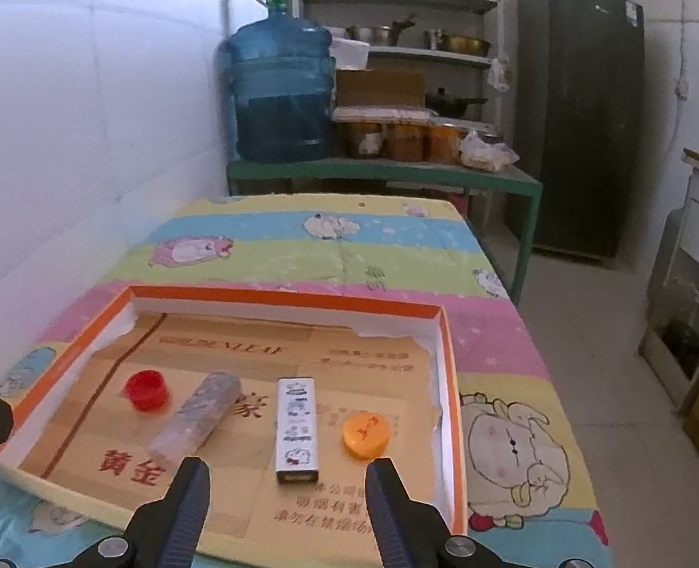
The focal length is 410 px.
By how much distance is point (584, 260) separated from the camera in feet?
6.509

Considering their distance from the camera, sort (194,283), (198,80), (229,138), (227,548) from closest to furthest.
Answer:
1. (227,548)
2. (194,283)
3. (198,80)
4. (229,138)

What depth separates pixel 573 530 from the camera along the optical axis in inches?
7.44

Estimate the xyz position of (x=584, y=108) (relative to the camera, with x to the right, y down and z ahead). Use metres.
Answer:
(1.143, -0.892, 1.619)

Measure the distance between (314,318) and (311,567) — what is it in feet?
0.743

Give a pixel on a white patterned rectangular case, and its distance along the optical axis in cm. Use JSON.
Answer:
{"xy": [296, 429], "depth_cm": 23.8}

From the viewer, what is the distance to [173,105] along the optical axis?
0.679 metres

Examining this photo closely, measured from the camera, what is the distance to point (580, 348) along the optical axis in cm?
127.9

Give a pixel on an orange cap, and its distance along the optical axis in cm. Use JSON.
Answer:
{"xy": [366, 436], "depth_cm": 23.7}

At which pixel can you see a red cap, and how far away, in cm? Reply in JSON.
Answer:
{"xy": [147, 390], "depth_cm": 25.9}

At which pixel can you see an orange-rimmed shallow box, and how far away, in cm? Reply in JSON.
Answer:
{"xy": [455, 412], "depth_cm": 23.8}

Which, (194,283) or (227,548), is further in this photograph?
(194,283)

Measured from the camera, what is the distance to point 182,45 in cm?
68.6

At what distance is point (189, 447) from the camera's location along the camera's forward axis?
0.222m

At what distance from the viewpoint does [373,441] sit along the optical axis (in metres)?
0.235

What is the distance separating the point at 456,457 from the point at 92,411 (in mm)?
255

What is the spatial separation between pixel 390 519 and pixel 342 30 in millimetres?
2166

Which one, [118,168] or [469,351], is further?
[118,168]

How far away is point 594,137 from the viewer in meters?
1.682

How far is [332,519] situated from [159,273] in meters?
0.377

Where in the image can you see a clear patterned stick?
(200,413)

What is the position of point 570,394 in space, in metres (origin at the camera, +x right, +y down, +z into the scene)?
(0.668, 0.292, 1.064)
